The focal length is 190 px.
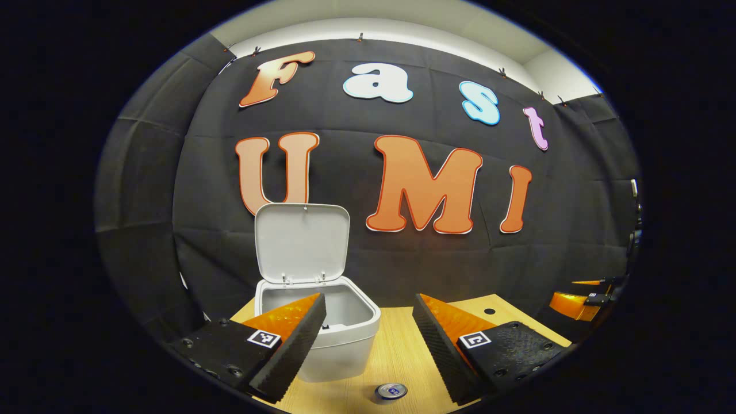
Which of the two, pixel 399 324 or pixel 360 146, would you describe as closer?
pixel 360 146

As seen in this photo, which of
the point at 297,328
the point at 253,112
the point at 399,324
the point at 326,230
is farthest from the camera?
the point at 399,324

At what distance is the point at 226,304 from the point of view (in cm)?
56.6

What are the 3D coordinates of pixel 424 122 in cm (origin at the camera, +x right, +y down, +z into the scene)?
(17.5, -32.7, 49.4)

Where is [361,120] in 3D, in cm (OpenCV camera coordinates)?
(-2.0, -31.3, 47.9)

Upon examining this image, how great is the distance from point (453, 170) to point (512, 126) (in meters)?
0.406

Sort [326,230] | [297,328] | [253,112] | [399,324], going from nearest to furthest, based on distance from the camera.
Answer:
[297,328]
[326,230]
[253,112]
[399,324]

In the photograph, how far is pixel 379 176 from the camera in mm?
513

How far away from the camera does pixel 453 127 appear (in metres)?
0.500

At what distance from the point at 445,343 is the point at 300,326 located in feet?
0.278

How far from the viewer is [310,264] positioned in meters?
0.389

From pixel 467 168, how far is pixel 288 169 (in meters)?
0.550

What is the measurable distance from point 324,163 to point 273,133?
20.8 cm

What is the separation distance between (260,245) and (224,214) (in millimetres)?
348

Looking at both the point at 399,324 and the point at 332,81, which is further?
the point at 399,324

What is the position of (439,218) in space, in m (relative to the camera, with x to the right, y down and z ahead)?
(0.224, 0.016, 0.553)

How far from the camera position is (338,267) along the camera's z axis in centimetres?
42.6

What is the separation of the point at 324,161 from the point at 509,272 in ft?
3.127

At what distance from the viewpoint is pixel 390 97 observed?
1.549ft

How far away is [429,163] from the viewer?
512 mm

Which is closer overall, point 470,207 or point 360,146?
point 360,146

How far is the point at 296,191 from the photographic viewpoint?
1.637 ft

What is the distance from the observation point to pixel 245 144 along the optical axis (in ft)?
1.535
